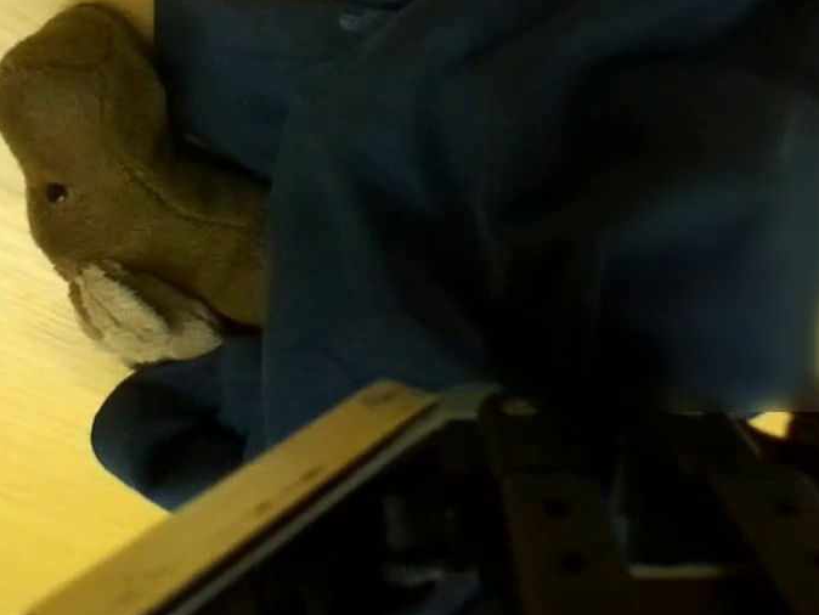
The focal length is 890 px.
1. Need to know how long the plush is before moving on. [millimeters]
102 millimetres
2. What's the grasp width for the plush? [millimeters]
52 millimetres
